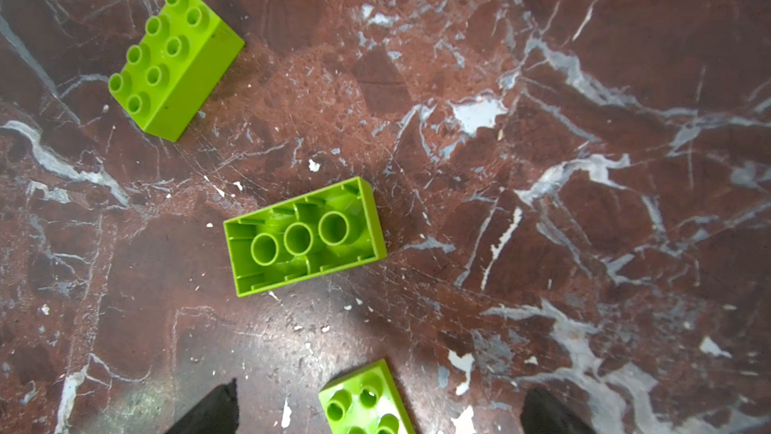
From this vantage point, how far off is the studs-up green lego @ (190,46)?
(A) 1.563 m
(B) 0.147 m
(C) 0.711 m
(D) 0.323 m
B
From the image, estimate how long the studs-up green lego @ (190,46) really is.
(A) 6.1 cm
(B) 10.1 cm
A
